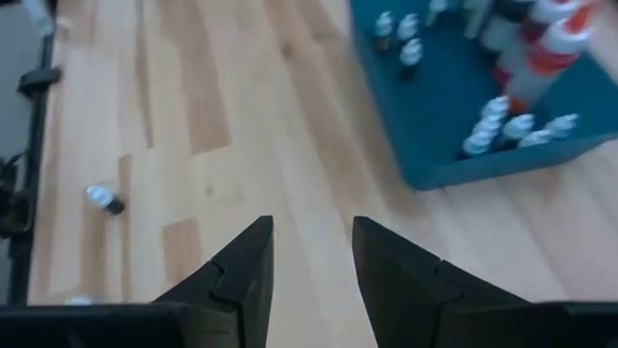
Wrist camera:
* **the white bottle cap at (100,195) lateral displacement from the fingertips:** left 190 mm
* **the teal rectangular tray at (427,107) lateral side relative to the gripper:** right
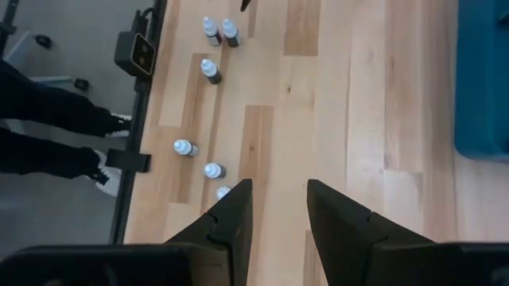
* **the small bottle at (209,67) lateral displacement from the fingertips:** left 69 mm
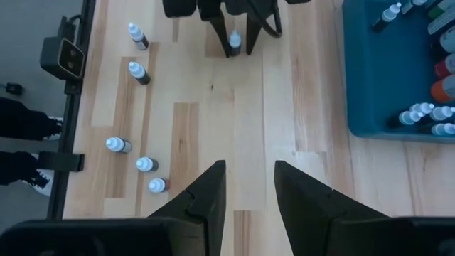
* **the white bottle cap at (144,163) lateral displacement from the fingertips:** left 115 mm
